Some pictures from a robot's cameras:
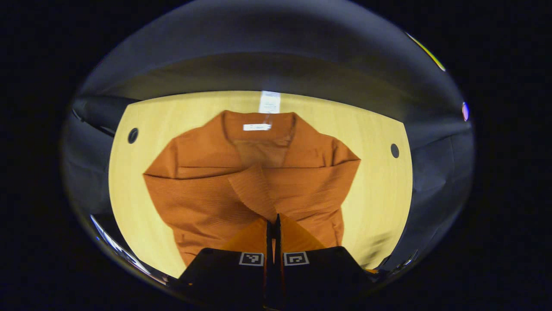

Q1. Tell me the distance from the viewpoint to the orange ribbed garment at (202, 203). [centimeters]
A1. 23.1

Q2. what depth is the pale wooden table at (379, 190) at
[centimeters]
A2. 29.2

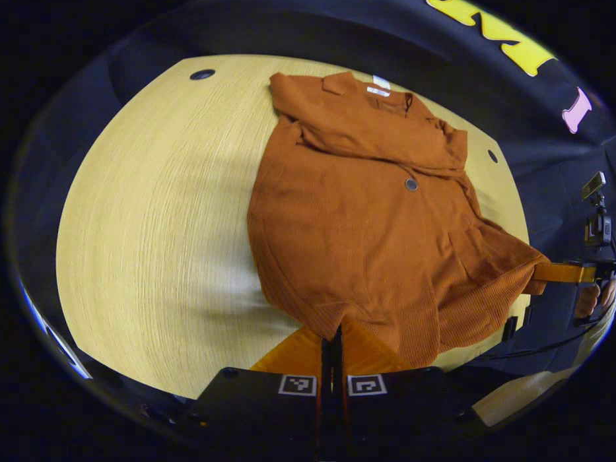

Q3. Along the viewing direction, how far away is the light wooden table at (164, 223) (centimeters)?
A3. 22.5

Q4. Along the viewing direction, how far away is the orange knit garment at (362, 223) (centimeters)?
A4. 26.9

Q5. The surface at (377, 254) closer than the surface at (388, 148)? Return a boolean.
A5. True

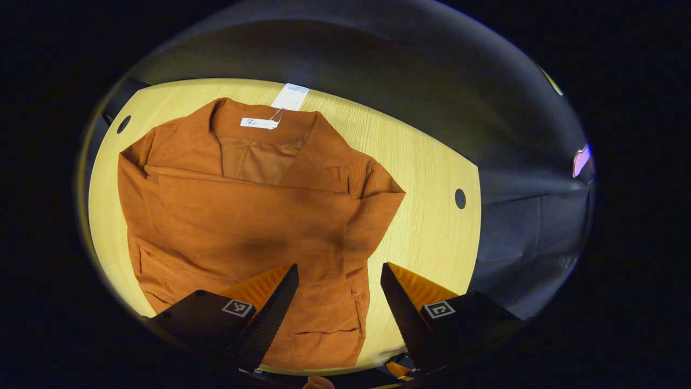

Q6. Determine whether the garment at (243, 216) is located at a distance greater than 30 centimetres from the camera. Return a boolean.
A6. False

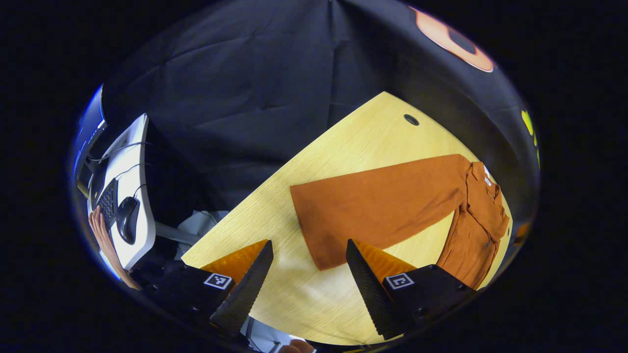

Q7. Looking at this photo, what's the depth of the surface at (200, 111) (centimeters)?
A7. 43.2

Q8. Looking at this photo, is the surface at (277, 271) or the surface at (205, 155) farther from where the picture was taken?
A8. surface at (205, 155)

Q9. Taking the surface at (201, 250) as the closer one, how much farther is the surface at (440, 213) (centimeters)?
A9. 6.0

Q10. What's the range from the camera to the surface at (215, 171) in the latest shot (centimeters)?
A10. 77.5

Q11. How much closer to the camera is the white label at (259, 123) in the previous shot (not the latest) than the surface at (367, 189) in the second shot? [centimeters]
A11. 9.0

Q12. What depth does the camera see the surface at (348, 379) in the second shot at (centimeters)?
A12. 6.3

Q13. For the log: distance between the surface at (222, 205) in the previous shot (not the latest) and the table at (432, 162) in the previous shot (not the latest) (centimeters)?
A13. 35.7

